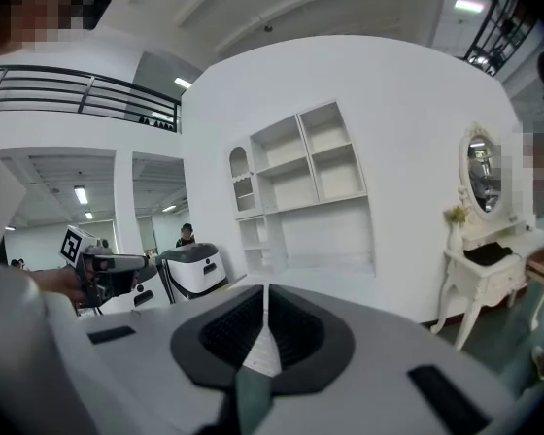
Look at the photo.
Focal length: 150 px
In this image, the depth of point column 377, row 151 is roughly 0.76 m.
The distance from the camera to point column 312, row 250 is 1.16 m.
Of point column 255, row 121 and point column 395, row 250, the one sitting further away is point column 255, row 121.
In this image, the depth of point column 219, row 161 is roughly 1.53 m.
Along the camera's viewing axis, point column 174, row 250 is 1.26 m out.
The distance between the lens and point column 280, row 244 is 1.20 m.
